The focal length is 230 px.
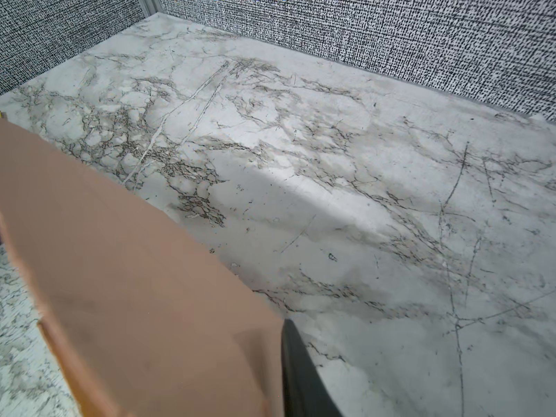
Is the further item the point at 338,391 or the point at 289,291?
the point at 289,291

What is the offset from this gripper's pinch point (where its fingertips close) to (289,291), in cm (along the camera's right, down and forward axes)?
(1.7, 2.0, 11.3)

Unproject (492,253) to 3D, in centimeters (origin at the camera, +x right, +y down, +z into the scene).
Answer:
(18.6, 3.6, 21.9)

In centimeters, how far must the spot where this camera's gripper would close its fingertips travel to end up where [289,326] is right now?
1.6

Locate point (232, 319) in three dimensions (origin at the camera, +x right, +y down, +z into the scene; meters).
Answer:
(-0.019, 0.042, 0.095)

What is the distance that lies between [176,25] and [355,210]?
1.880 ft

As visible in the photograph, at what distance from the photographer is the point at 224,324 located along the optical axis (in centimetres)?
8.7

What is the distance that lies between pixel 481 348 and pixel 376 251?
9.1 cm

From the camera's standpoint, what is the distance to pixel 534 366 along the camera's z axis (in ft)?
0.586

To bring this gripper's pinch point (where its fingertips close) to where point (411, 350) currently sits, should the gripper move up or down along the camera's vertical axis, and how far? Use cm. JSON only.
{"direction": "down", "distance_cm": 5.1}

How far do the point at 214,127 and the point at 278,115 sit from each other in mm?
93

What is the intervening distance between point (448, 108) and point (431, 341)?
0.892 ft

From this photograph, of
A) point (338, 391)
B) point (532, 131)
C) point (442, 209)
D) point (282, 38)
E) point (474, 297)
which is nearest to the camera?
point (338, 391)

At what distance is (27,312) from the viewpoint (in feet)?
0.677

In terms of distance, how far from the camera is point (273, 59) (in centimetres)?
40.6

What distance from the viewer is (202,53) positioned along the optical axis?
0.435 meters

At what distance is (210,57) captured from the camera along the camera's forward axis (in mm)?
424

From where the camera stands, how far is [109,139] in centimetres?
32.4

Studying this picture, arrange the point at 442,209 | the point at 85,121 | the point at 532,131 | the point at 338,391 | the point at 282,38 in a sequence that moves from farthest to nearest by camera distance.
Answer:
the point at 282,38
the point at 85,121
the point at 532,131
the point at 442,209
the point at 338,391

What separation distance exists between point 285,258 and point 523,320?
184 mm

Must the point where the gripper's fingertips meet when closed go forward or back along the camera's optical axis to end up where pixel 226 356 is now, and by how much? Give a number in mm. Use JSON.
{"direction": "back", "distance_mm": 20}

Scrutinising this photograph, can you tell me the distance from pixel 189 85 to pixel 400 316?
415 mm

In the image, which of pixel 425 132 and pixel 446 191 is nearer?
pixel 446 191

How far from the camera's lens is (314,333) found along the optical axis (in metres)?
0.192

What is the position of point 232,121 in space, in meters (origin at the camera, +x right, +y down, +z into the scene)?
(-0.066, -0.117, 0.328)

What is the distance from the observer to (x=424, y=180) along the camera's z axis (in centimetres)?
26.1

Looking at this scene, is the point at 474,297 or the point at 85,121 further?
the point at 85,121
